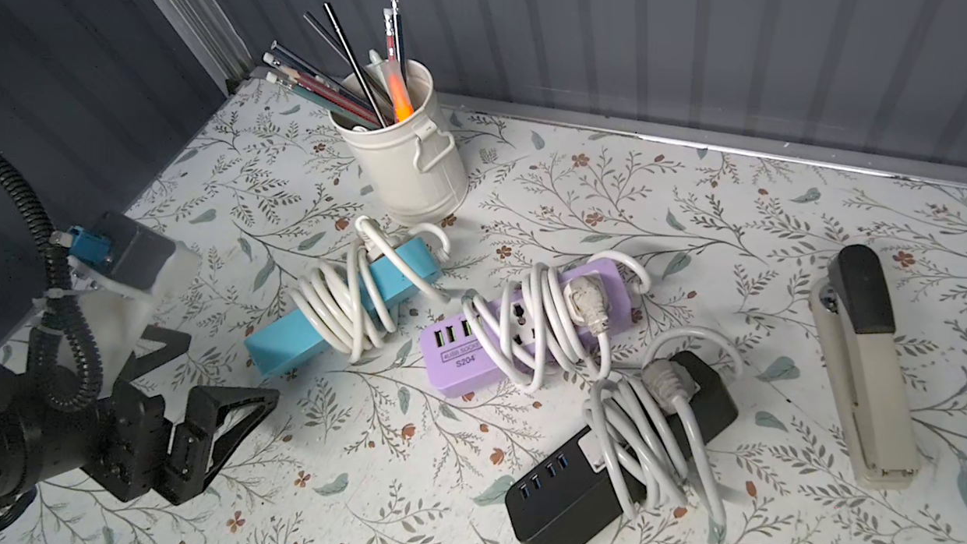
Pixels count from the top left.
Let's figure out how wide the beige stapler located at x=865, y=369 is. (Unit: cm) 4.9 cm
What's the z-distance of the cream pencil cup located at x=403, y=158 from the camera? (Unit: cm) 45.5 cm
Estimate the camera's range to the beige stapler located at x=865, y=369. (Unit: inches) 13.4 in
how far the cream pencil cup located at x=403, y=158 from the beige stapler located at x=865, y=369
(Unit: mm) 386 mm
